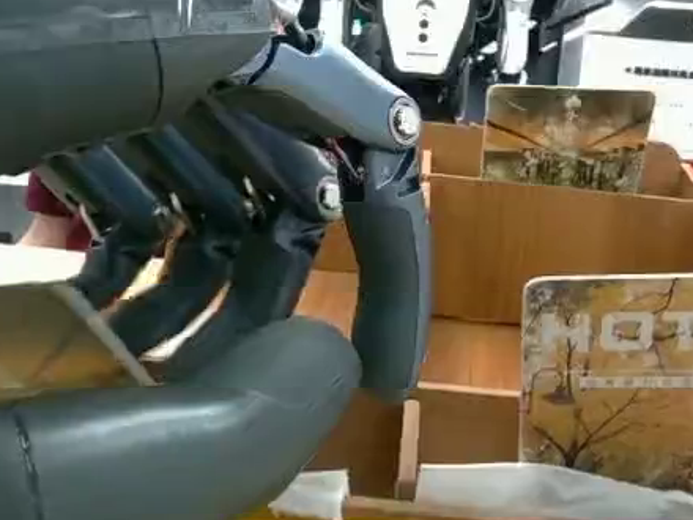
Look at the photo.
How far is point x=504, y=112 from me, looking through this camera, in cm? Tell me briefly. The distance from the camera to point x=504, y=112 is 18.1 cm.
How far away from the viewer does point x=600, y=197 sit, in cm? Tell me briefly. Measured from the camera, point x=600, y=197 is 18.8 cm away.
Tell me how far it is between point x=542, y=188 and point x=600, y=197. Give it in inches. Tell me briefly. The Euclidean distance from point x=542, y=188 to point x=600, y=197 measures 0.6 in.
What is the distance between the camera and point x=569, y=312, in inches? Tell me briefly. The range from the camera to point x=569, y=312 is 4.1 in.
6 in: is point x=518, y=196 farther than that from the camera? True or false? True
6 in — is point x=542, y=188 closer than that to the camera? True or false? False
